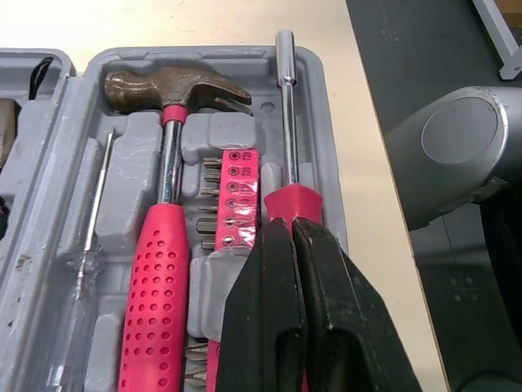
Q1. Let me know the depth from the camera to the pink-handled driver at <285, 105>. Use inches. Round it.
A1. Around 6 in.

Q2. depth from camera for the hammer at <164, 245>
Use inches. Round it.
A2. Around 5 in.

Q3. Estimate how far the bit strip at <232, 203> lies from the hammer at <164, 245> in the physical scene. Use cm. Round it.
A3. Around 3 cm.

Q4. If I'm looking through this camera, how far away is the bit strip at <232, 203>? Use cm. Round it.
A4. Around 13 cm.

